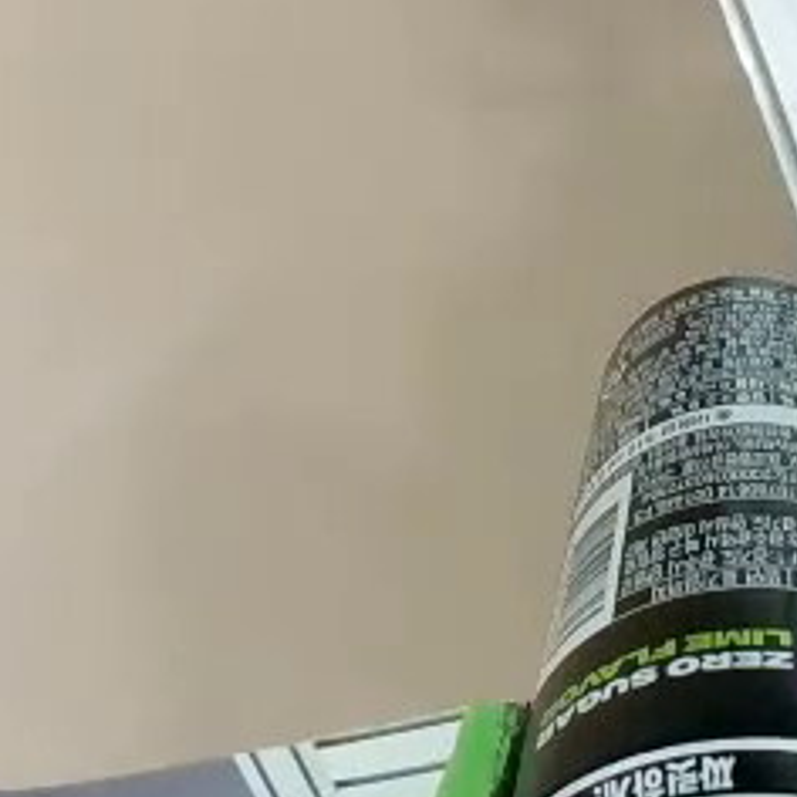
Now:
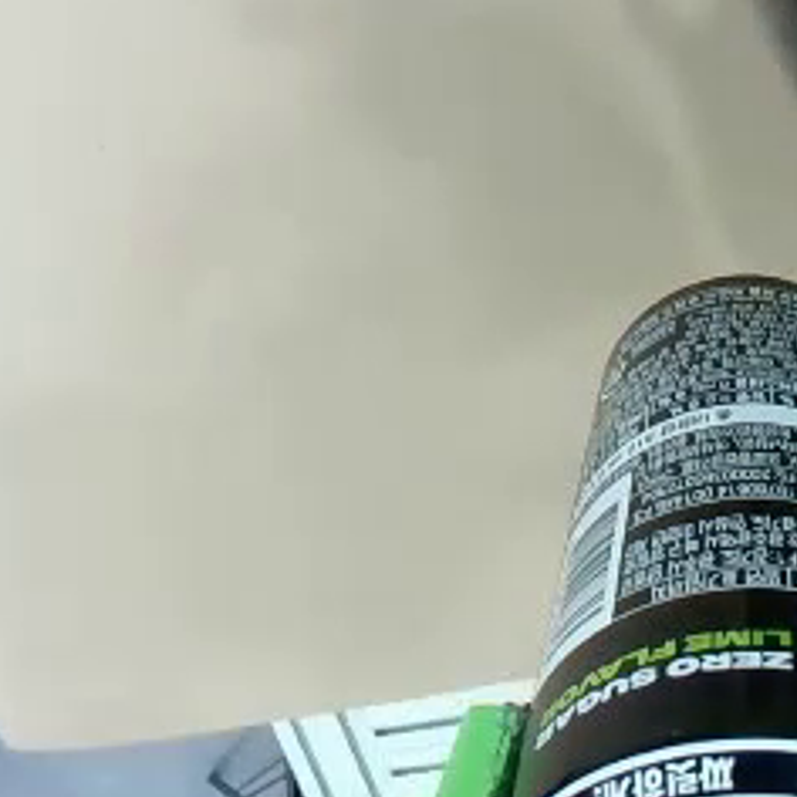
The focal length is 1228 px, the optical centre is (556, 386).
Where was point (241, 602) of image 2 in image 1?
[145, 655]
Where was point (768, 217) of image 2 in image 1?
[539, 282]
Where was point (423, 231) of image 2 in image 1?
[245, 317]
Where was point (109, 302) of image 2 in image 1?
[10, 392]
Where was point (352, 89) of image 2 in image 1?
[174, 196]
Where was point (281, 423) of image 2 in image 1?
[155, 493]
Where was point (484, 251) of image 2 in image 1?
[297, 331]
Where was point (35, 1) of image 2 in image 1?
out of view
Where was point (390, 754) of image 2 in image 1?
out of view
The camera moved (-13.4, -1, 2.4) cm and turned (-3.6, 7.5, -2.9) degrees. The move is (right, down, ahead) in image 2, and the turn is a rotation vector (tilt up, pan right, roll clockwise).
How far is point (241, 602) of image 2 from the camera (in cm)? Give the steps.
Same point in image 1: (145, 655)
Lens distortion: too large to triangulate
Estimated depth ≈ 49.2 cm
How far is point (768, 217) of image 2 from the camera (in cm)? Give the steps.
Same point in image 1: (539, 282)
Lens distortion: small
Corrected for the turn = (539, 282) rotated by (3.6, -7.5, 2.9) degrees = (384, 197)
Parallax in x = 384 − 768 = -384 px
Pixels from centre = 384 − 556 = -172 px
Depth = (focal length × move right − pixels from centre × move ahead) / parallax = (1228 × (-13.4) − (-172) × 2.4) / (-384) = (-16455.2 − (-412.8)) / (-384) = -16042.4 / (-384) = 41.8 cm
